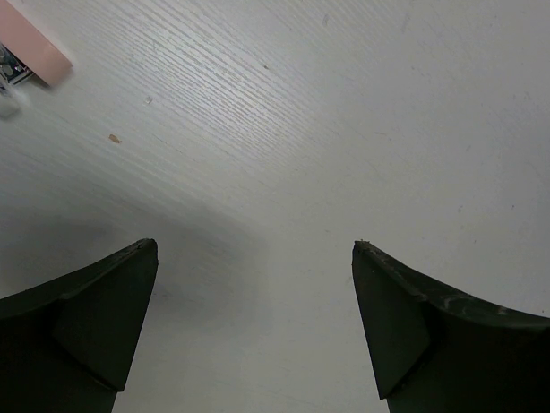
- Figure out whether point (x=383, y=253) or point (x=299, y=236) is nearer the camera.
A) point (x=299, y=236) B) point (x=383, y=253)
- B
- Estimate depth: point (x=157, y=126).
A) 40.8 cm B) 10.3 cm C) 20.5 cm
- C
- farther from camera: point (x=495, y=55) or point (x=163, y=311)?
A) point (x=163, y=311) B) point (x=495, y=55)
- B
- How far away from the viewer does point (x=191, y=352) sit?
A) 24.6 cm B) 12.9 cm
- A
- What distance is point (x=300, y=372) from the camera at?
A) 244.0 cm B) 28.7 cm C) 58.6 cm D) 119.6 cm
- B
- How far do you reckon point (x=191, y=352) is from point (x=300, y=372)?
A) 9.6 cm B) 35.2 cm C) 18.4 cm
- A
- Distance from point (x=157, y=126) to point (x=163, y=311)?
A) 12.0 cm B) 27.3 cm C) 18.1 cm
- A
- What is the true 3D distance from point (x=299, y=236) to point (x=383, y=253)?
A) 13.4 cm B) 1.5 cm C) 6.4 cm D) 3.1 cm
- A
